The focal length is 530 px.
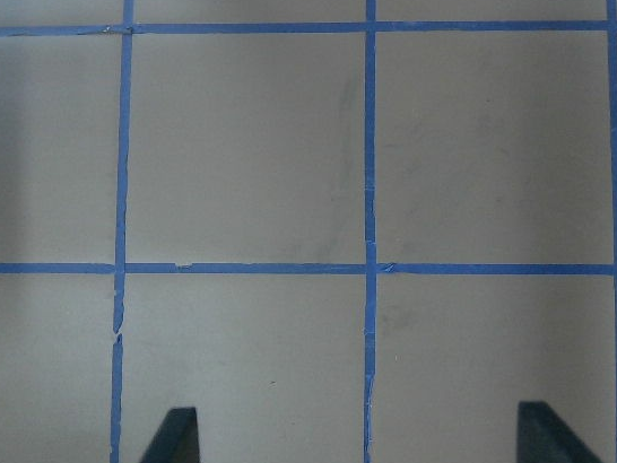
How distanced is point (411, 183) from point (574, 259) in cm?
17.0

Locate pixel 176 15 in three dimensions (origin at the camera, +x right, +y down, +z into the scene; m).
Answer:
(-0.130, -0.214, 0.519)

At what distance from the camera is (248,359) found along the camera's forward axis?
0.50 meters

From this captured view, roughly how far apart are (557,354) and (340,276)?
0.22m

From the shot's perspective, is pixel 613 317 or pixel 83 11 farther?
pixel 83 11

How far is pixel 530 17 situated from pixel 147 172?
40.2 centimetres

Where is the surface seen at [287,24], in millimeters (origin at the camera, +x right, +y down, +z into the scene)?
(-20, -204, 515)

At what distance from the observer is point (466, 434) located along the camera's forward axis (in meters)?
0.49

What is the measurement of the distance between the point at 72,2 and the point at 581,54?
503mm

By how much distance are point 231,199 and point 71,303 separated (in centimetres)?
18.4

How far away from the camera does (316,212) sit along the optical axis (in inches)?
19.90

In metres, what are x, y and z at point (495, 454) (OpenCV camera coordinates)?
(0.175, 0.209, 0.489)

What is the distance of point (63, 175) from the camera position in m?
0.52

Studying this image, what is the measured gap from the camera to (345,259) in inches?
19.79

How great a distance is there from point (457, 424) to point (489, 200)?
21.4cm

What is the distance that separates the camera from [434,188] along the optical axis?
502mm

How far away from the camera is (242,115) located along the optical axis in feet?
1.68

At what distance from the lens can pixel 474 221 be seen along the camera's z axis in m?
0.50

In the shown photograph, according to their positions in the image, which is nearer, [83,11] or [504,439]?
[504,439]

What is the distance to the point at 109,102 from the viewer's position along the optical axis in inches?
20.39
